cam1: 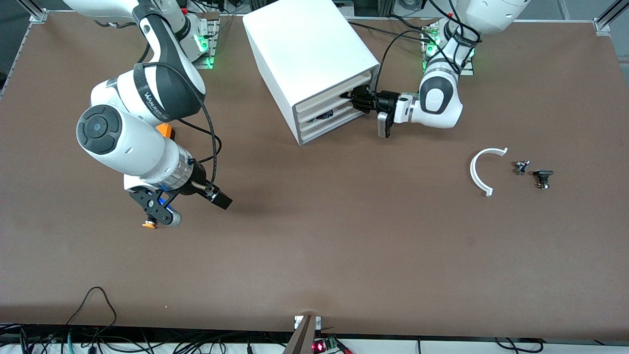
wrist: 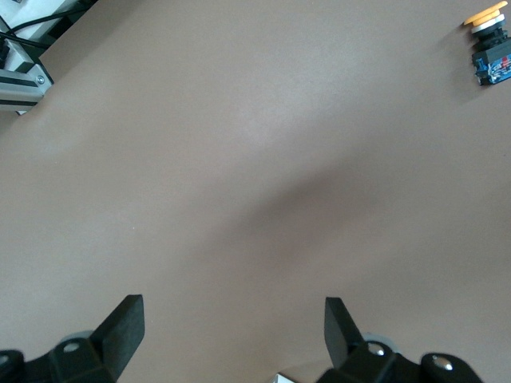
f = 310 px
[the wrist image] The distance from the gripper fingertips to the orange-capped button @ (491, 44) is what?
39.5 cm

